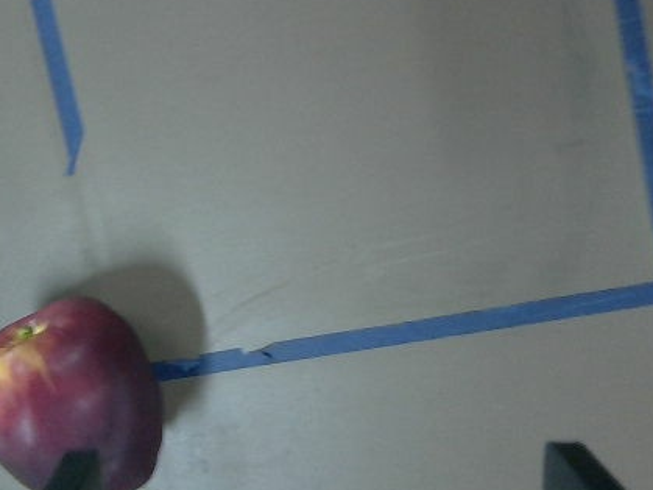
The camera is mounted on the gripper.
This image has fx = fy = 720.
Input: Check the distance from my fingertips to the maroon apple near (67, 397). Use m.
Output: 0.157 m away.
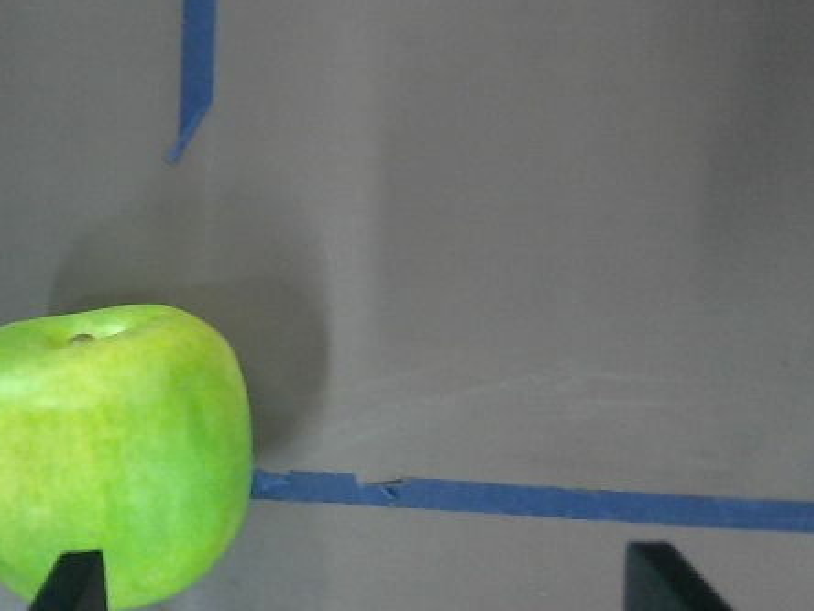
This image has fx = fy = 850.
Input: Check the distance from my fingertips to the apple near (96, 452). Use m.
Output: 0.072 m away.
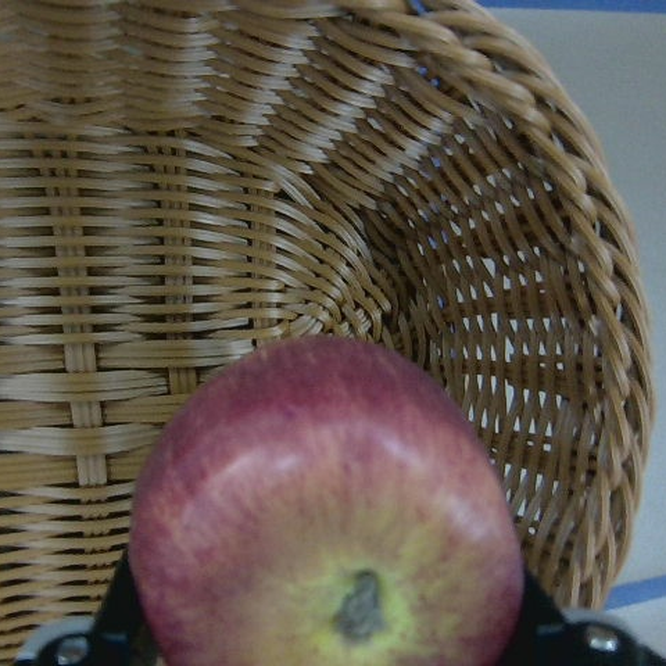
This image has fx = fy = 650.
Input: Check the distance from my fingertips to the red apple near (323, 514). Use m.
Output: 0.064 m away.
